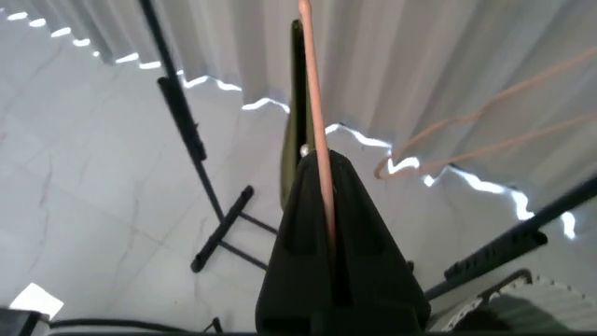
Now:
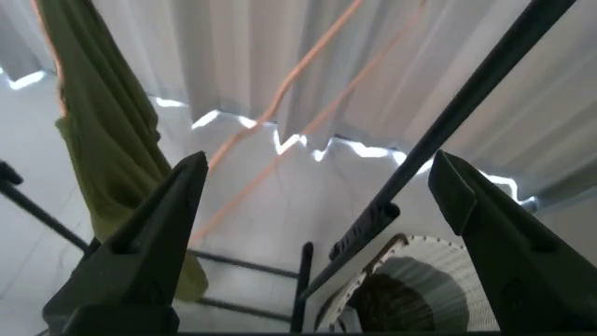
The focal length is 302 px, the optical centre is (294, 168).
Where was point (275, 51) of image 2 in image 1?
[408, 78]
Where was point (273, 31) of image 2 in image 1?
[411, 59]
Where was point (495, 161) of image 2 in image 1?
out of view
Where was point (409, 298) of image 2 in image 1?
out of view
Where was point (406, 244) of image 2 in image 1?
[529, 282]
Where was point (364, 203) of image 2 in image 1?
[472, 237]
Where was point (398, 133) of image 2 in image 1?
[524, 173]
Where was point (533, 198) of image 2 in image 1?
out of view
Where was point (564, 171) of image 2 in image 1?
out of view
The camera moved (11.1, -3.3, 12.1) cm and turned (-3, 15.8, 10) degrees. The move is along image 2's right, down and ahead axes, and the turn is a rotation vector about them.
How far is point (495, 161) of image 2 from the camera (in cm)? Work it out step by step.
Match in image 1: out of view, so can't triangulate
Estimated depth ≈ 136.0 cm
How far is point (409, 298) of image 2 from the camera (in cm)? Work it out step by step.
Match in image 1: out of view, so can't triangulate
Estimated depth ≈ 97.4 cm
